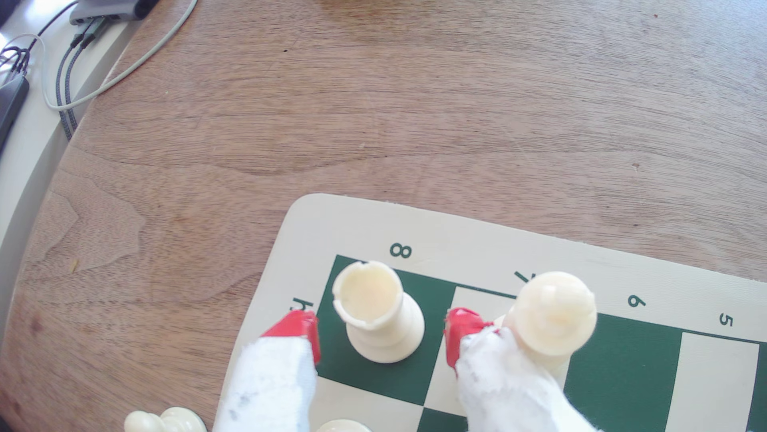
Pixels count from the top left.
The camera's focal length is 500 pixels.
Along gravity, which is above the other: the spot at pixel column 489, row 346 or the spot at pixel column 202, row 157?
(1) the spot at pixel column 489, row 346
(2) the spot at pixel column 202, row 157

1

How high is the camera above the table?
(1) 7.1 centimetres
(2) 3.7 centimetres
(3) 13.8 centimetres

3

